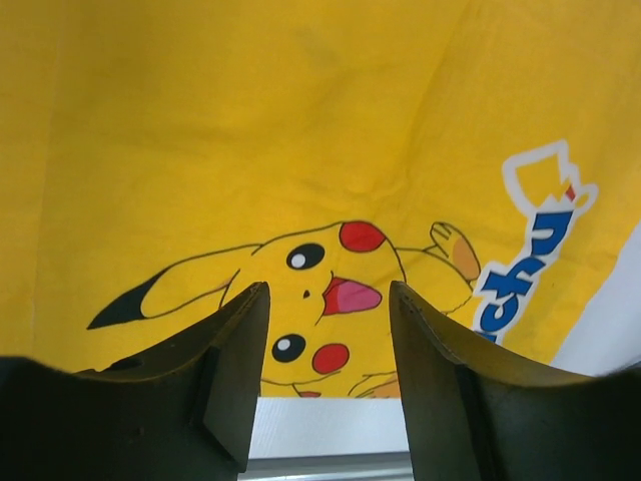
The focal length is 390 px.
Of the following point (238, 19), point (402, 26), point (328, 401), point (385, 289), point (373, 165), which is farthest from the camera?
point (328, 401)

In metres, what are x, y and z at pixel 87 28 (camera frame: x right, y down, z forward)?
(-0.122, -0.109, 0.198)

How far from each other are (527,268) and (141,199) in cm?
33.8

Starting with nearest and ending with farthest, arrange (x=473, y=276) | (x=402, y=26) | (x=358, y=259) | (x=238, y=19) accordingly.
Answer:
(x=238, y=19) → (x=402, y=26) → (x=358, y=259) → (x=473, y=276)

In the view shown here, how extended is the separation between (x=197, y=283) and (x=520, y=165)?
0.269 meters

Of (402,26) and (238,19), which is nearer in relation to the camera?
(238,19)

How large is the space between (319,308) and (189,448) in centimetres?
25.3

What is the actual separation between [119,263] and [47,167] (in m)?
0.070

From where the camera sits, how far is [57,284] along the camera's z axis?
0.250 m

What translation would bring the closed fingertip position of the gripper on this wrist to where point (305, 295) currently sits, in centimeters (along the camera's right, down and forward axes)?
(-1.6, 2.3, 15.7)

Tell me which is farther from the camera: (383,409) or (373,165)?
(383,409)

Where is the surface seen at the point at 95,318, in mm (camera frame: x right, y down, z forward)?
(-159, 53, 268)

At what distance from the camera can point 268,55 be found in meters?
0.228

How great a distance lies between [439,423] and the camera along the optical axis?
3.20 inches

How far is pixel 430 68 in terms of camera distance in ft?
0.852

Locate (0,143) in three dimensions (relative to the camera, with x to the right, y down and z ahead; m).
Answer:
(-0.175, -0.052, 0.209)

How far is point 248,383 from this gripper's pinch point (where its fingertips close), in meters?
0.048

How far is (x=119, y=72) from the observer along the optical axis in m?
0.210

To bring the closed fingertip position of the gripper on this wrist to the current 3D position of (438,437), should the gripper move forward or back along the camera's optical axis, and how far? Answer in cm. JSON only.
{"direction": "back", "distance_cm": 6.7}

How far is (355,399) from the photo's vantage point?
38.7 centimetres

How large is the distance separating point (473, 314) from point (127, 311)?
0.999ft

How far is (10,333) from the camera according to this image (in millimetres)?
255

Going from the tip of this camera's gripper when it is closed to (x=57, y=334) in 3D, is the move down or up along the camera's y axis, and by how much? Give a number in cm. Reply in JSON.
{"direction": "down", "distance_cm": 4.5}

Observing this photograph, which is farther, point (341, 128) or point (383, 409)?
point (383, 409)

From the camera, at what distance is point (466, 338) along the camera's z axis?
0.090 m

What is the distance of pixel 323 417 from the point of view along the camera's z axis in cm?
38.6

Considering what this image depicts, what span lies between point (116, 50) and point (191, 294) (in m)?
0.159
